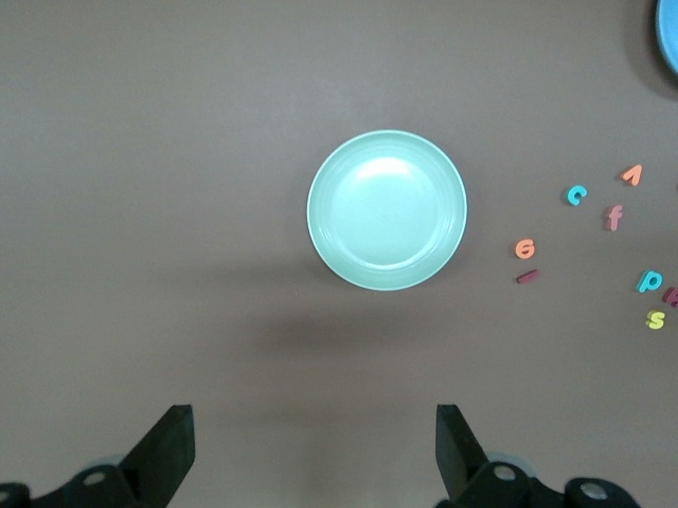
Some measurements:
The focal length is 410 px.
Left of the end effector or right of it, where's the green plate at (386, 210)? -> right
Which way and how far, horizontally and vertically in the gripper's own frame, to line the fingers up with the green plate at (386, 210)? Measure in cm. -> 6.6 centimeters right, 9.2 centimeters up
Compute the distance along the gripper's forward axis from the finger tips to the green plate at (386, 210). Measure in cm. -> 37.2 centimeters
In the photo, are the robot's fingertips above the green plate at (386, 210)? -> no
